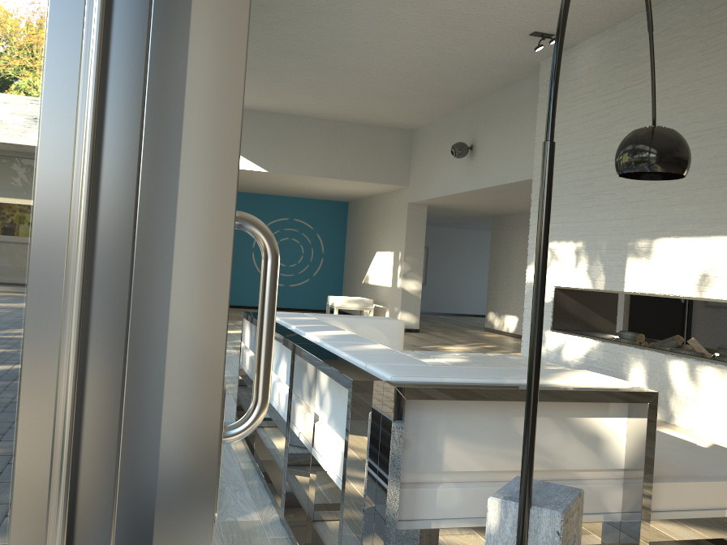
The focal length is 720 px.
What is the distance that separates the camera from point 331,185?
11.4 m

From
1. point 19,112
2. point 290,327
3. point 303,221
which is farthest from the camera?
point 303,221

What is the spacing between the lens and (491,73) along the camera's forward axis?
7.50 meters

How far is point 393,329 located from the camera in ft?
13.0

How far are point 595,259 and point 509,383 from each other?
14.0ft

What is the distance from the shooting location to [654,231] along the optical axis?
5.25m

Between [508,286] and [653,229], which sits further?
[508,286]

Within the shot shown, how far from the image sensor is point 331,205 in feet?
46.1

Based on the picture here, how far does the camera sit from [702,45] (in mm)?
4894

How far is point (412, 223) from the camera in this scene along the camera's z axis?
10.9 metres

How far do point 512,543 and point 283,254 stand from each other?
493 inches

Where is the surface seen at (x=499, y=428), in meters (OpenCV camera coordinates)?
(0.37, 0.42, 1.95)

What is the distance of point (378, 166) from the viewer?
1070 cm

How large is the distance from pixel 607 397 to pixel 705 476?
20.7 inches

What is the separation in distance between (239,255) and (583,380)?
11.9 m

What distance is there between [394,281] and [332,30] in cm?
533

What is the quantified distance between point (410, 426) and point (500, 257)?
34.0 feet

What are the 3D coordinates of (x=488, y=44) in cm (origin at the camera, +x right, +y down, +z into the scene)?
(114, -209, 655)

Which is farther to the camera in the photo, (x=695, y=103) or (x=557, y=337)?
(x=557, y=337)

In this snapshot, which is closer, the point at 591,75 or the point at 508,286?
the point at 591,75

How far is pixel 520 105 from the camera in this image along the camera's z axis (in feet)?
25.1

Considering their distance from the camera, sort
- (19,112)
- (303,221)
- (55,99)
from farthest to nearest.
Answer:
(303,221), (55,99), (19,112)

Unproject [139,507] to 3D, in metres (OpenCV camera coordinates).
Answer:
(-0.20, 0.22, 0.66)
